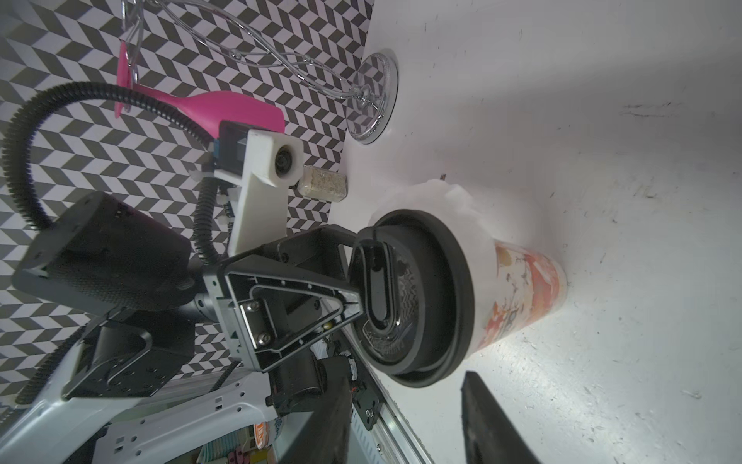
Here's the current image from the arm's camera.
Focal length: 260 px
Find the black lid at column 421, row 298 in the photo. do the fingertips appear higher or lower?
lower
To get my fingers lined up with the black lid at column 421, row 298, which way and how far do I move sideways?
0.6 inches right
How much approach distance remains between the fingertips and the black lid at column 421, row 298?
around 1.0 inches
